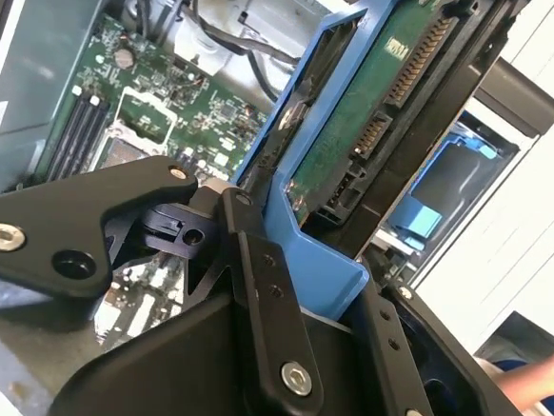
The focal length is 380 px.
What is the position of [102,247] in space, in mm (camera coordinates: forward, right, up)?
(73, -34, -8)

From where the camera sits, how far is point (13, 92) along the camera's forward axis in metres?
0.325

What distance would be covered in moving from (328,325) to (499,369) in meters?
1.038

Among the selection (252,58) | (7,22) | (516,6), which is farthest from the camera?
(252,58)

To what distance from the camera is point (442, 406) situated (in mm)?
97

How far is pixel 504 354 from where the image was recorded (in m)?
1.093

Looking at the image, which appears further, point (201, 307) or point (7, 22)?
point (7, 22)

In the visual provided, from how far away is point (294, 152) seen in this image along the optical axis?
144 millimetres

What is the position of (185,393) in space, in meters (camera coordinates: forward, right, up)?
(0.061, -0.015, -0.030)

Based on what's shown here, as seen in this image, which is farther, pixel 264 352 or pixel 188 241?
pixel 188 241

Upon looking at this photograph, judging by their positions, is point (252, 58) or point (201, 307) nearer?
point (201, 307)

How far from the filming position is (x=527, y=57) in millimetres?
475

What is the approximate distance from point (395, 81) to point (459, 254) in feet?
1.759

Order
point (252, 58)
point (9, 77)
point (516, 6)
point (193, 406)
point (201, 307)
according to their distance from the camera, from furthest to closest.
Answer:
1. point (252, 58)
2. point (9, 77)
3. point (516, 6)
4. point (201, 307)
5. point (193, 406)

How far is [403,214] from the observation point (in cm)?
37.7

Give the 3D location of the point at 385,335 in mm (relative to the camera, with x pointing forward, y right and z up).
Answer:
(94, 27, -32)

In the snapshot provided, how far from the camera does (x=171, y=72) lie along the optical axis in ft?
1.426

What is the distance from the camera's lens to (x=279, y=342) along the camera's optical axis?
7.1 cm

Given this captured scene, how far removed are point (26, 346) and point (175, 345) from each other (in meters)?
0.024

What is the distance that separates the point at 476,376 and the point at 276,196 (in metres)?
0.080

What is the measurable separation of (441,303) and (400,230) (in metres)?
0.304

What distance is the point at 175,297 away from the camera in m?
0.533

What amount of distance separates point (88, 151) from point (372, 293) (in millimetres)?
438
